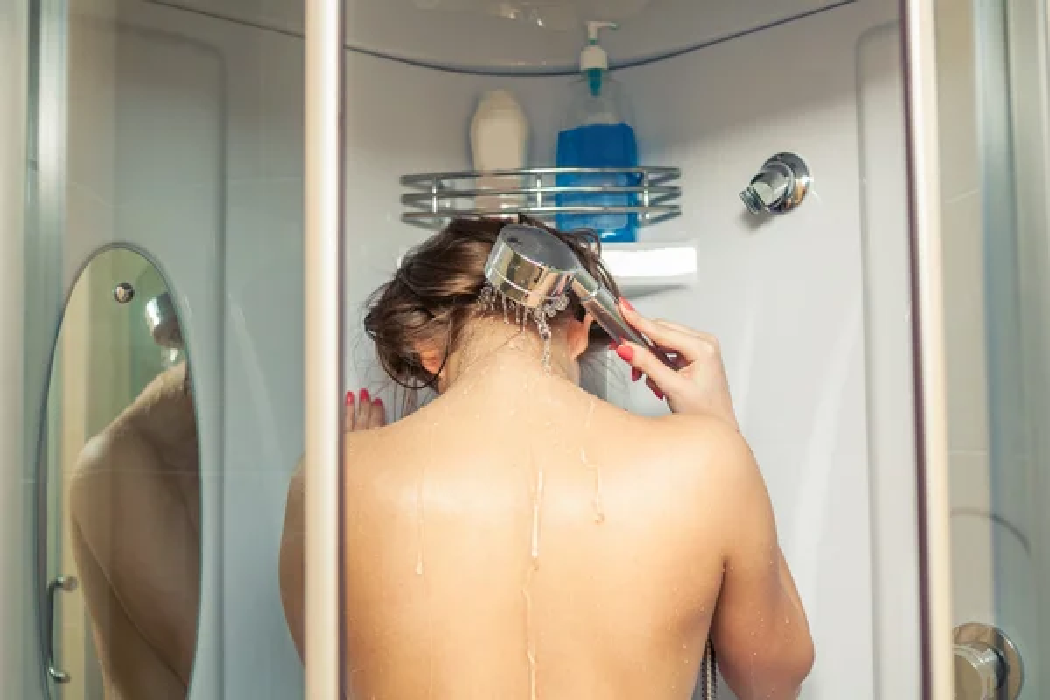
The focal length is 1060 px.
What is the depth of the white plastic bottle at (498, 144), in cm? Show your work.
Opposite edges: (498, 89), (498, 213)
Actual size: about 15.0 cm
Size in the image = 213 - 89 = 124 px
Depth = focal length * actual size / size in the image = 1060 * 15.0 / 124 = 128.2 cm
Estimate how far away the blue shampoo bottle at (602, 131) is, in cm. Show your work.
Opposite edges: (601, 22), (601, 240)
Actual size: about 27.2 cm
Size in the image = 240 - 22 = 218 px
Depth = focal length * actual size / size in the image = 1060 * 27.2 / 218 = 132.3 cm
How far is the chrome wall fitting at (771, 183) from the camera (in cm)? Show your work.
Opposite edges: (798, 155), (752, 214)
Actual size: about 9.3 cm
Size in the image = sqrt((798 - 752)^2 + (214 - 155)^2) = 75 px
Depth = focal length * actual size / size in the image = 1060 * 9.3 / 75 = 131.4 cm
